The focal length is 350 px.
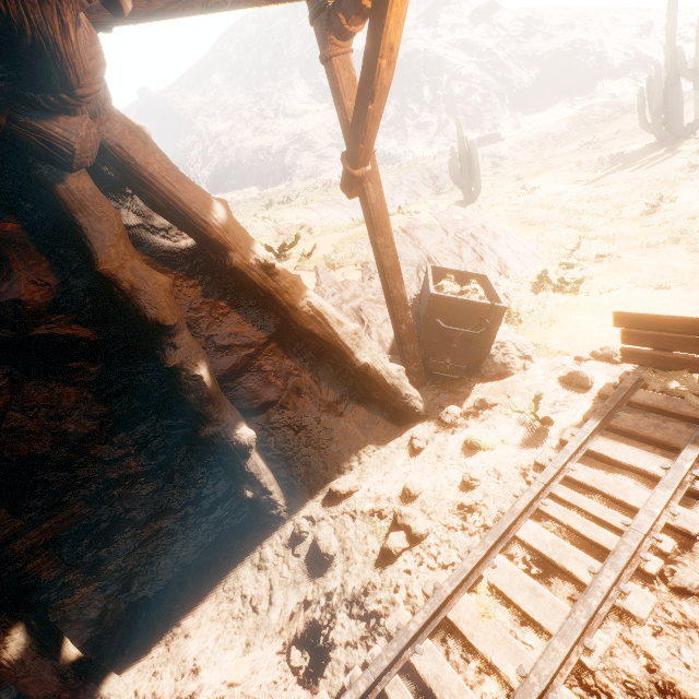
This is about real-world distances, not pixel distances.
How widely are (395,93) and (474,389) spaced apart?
5678cm

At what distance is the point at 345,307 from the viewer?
5.74 metres

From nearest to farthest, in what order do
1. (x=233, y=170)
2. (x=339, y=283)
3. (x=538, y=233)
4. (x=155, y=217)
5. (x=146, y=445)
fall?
(x=155, y=217)
(x=146, y=445)
(x=339, y=283)
(x=538, y=233)
(x=233, y=170)

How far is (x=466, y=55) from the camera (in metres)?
45.7

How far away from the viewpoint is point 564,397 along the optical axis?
421cm

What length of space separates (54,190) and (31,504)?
8.58 ft

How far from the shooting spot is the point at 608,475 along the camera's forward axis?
3.11 metres

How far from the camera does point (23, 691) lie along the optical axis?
2.55 meters

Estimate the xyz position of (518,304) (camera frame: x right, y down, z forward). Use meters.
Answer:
(3.27, -0.88, 6.78)

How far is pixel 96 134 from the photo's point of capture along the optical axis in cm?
216

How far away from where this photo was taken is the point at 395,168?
93.9 ft

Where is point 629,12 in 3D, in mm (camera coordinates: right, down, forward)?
(41280, -49649, 51500)

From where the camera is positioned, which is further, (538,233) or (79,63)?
(538,233)

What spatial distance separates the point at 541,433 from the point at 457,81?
54.7 meters

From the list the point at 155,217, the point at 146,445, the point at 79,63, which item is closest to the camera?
the point at 79,63

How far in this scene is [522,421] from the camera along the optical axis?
4027mm

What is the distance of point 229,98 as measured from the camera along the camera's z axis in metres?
66.5

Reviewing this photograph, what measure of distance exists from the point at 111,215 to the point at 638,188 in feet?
47.9

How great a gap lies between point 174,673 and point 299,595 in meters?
1.16

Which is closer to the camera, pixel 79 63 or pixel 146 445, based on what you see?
pixel 79 63

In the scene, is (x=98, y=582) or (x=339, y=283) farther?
(x=339, y=283)

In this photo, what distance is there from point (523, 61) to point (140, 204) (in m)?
56.4

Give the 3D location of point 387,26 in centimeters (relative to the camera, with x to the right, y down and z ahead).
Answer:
(27, -231, 250)
